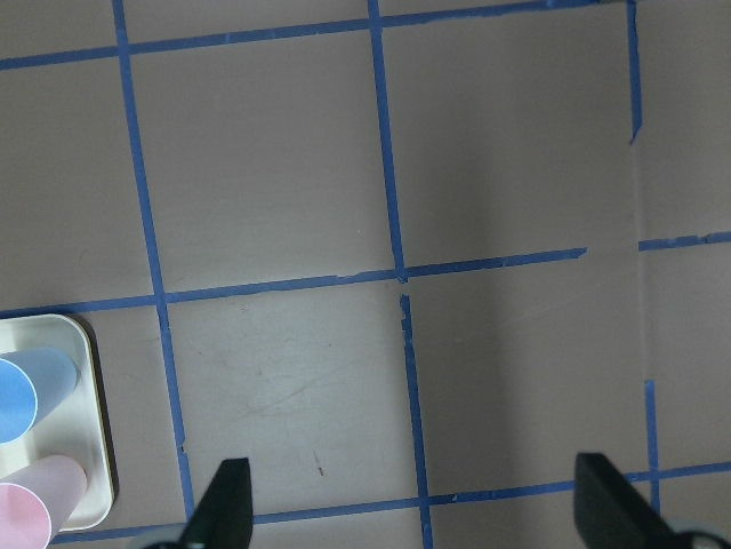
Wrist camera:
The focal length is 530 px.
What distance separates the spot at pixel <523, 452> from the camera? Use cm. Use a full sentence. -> In camera coordinates, the spot at pixel <523, 452> has a depth of 54.5 centimetres.
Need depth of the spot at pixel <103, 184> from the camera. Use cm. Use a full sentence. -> The spot at pixel <103, 184> appears at a camera distance of 51.1 centimetres.
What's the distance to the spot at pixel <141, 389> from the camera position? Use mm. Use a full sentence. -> The spot at pixel <141, 389> appears at a camera distance of 533 millimetres.
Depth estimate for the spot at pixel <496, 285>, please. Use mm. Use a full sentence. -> From the viewpoint of this photo, the spot at pixel <496, 285> is 527 millimetres away.
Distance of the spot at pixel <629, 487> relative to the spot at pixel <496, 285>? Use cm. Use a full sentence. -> The distance separating the spot at pixel <496, 285> and the spot at pixel <629, 487> is roughly 41.0 centimetres.
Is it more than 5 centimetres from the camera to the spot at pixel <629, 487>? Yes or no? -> yes
